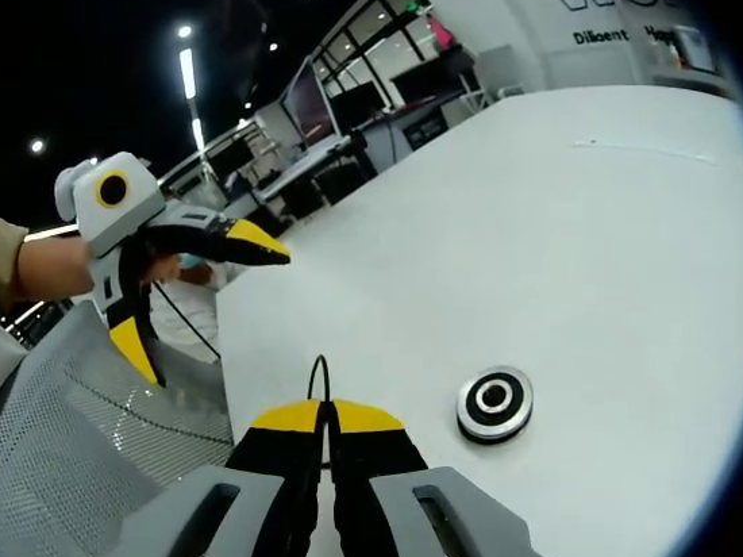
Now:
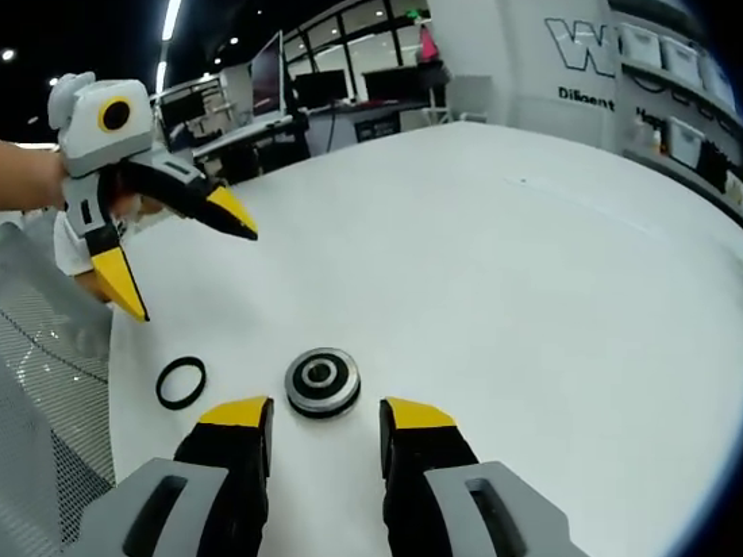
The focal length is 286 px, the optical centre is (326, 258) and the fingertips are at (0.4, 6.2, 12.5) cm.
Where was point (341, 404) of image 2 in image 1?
[517, 427]
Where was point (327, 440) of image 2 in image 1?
[503, 466]
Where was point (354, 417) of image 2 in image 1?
[527, 440]
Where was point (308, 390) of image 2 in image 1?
[483, 415]
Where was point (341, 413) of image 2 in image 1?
[514, 436]
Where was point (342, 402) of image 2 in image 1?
[518, 425]
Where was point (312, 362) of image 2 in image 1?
[486, 385]
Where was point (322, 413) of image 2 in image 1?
[496, 438]
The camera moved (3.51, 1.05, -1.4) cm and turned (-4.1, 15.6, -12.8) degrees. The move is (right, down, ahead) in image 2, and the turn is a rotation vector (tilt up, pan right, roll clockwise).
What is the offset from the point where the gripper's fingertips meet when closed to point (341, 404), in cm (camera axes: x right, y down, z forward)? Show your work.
In image 1: (517, 427)
Lens distortion: too large to triangulate
Depth by eye ≈ 13.5 cm
Right of the camera ≈ 0.8 cm
Down from the camera ≈ 7.6 cm
Offset = (right, down, depth) − fingertips = (0.8, 7.6, 13.5) − (0.4, 6.2, 12.5) = (0.4, 1.4, 1.0) cm
Is that point where the fingertips would close? maybe
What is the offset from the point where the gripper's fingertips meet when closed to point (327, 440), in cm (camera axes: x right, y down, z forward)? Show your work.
In image 1: (503, 466)
Lens distortion: too large to triangulate
Depth by eye ≈ 13.1 cm
Right of the camera ≈ 0.1 cm
Down from the camera ≈ 9.8 cm
Offset = (right, down, depth) − fingertips = (0.1, 9.8, 13.1) − (0.4, 6.2, 12.5) = (-0.3, 3.6, 0.6) cm
Is that point where the fingertips would close? no
